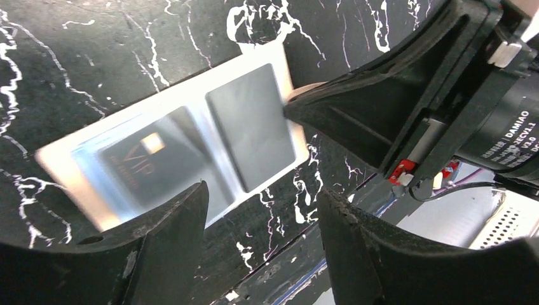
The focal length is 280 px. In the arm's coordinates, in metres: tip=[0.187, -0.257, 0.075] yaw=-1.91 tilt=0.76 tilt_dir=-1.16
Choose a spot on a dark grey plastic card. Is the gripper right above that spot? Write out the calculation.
Dark grey plastic card: pixel (244, 101)
Going straight down, the gripper lands at: (213, 153)
Gap right in the image ~ 0.026 m
Gap up in the image ~ 0.035 m
Image right, in the arm's axes = (cos(yaw), sin(yaw)) = (cos(-1.91), sin(-1.91)) = (-0.333, -0.943)
Image up, in the arm's axes = (-sin(yaw), cos(yaw)) = (0.943, -0.333)
Move = gap right * image right + gap up * image up = 0.026 * (-0.333, -0.943) + 0.035 * (0.943, -0.333) = (0.024, -0.036) m
Goal = tip + move = (0.187, -0.257) + (0.024, -0.036) = (0.211, -0.293) m
Distance to move = sqrt(0.024**2 + (-0.036)**2) = 0.043 m
Lined up (within 0.02 m)? 0.043 >= 0.02, so no
